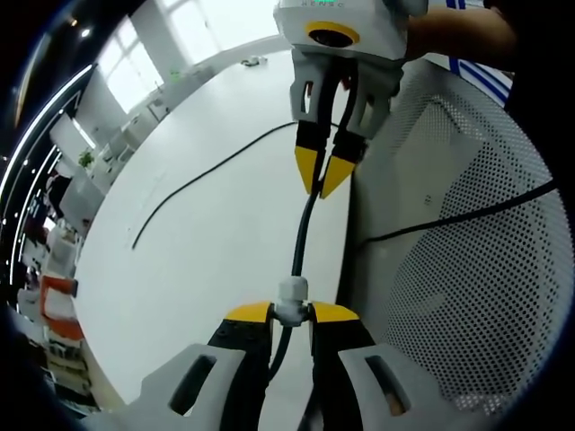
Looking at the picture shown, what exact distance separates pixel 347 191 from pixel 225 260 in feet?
0.79

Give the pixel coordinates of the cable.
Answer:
(305,225)

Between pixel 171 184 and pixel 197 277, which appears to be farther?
pixel 171 184

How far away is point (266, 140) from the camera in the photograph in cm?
44.9

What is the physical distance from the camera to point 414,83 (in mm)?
145

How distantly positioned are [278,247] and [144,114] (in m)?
3.50

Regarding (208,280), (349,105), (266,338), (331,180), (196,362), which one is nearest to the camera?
(196,362)

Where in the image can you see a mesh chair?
(449,233)

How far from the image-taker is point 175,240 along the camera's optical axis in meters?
0.36

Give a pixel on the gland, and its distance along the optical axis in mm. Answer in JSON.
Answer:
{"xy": [292, 301], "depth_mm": 111}

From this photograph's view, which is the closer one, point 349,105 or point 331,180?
point 349,105

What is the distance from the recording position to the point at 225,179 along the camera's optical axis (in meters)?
0.41

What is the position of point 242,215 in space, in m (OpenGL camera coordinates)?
(-0.088, 0.004, -0.344)

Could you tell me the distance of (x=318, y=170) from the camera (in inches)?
6.39

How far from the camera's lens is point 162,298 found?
0.29 metres

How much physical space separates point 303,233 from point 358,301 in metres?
0.15

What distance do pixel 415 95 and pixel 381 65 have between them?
112 millimetres

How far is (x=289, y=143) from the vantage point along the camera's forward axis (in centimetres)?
42.1

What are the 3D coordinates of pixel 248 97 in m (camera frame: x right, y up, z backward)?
(-0.173, 0.498, -0.665)

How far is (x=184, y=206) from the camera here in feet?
1.33
